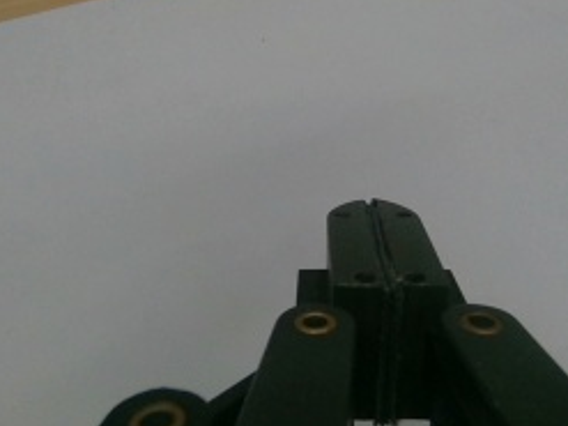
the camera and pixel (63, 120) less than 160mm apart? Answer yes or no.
no
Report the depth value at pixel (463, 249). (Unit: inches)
about 6.4in
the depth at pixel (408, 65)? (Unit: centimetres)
about 21.7cm
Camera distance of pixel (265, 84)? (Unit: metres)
about 0.218m
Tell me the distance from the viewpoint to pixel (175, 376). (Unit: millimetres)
about 149mm
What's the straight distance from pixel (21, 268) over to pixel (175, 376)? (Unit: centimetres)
about 7.0cm
